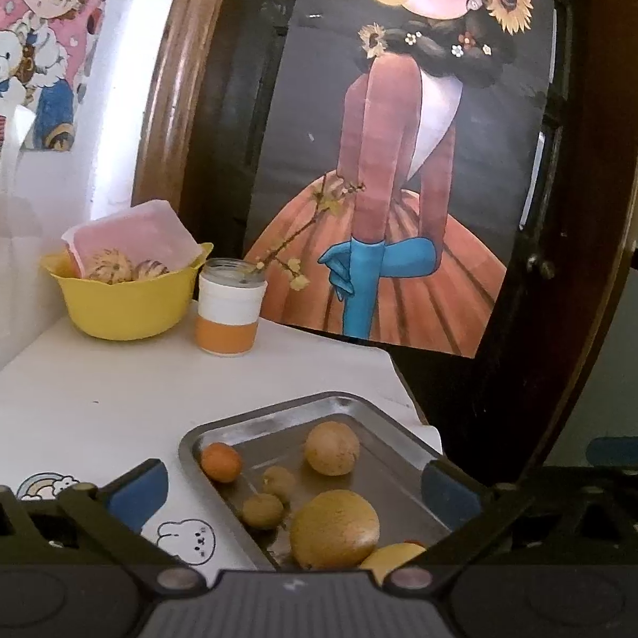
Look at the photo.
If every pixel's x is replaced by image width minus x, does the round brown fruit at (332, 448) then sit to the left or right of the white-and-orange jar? Left
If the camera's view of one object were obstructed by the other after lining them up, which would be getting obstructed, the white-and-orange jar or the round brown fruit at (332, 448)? The white-and-orange jar
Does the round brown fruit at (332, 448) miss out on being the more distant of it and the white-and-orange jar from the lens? Yes
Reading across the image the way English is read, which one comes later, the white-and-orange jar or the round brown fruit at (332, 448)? The round brown fruit
